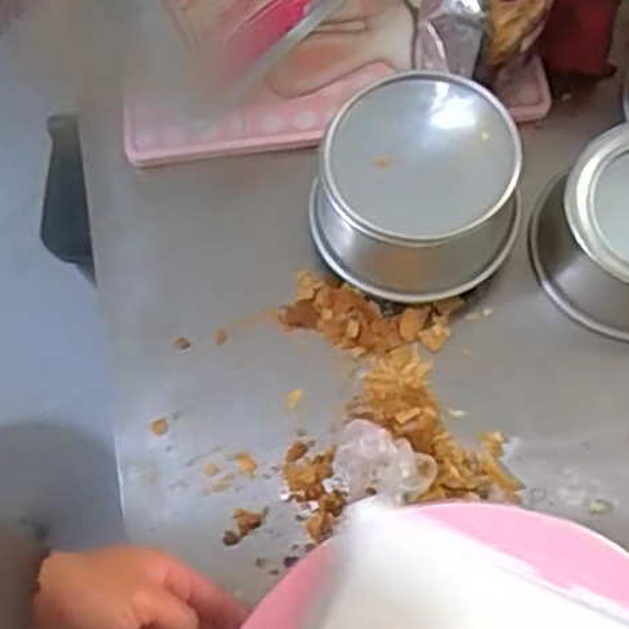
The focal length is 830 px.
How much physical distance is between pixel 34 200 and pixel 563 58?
1.174 meters

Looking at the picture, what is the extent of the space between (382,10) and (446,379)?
0.345m

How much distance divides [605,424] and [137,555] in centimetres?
36.1

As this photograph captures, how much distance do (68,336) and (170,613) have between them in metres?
1.202

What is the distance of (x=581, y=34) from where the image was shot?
0.682 m

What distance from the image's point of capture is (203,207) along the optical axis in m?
0.705

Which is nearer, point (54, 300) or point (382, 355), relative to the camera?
point (382, 355)

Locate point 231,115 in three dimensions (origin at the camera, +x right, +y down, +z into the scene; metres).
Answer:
(-0.069, -0.167, 0.703)

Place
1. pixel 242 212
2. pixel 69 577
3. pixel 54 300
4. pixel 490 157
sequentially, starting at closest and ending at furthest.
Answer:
pixel 69 577 → pixel 490 157 → pixel 242 212 → pixel 54 300

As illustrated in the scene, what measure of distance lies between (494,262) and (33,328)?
1.198 metres

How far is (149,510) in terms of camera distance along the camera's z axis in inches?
23.52

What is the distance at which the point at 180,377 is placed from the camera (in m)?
0.646

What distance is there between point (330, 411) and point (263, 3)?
328 millimetres

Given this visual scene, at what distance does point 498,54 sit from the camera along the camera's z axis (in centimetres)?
61.0

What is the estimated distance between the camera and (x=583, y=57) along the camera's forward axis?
0.699m

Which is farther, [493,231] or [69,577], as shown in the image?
[493,231]

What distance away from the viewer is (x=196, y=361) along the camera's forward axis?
0.650m

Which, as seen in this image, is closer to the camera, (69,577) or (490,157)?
(69,577)

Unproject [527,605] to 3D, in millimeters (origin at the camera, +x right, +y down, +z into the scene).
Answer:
(114, 156, 438)

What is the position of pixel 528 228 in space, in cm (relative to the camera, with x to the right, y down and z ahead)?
(17.4, -6.9, 67.1)

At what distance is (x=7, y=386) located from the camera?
5.311 ft

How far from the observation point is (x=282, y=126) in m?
0.703

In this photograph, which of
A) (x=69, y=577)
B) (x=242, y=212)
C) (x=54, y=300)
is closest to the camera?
(x=69, y=577)
